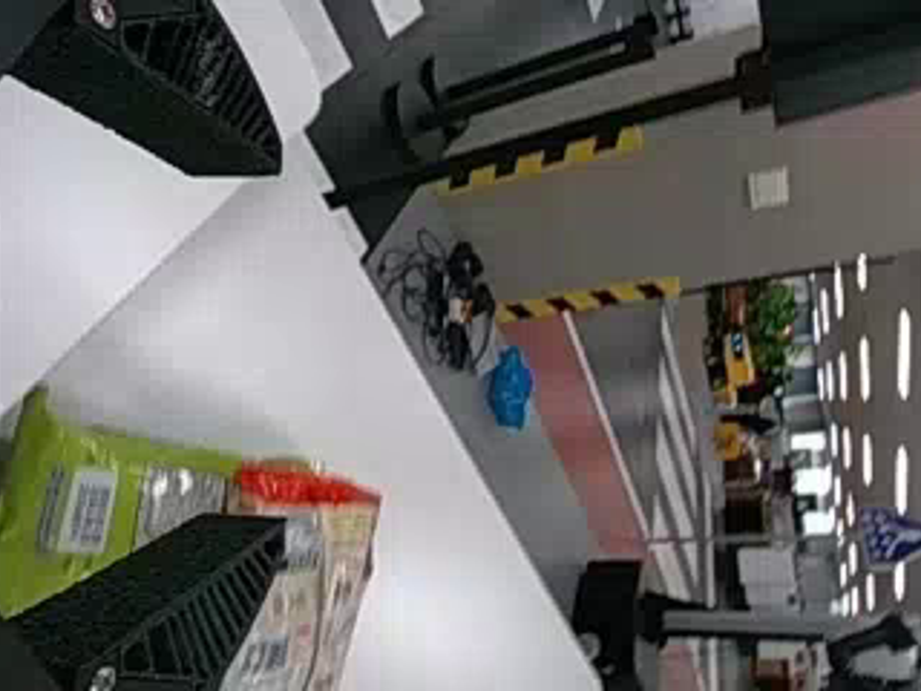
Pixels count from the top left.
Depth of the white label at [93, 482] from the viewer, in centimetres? 30.8
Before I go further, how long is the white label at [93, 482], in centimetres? 3.8
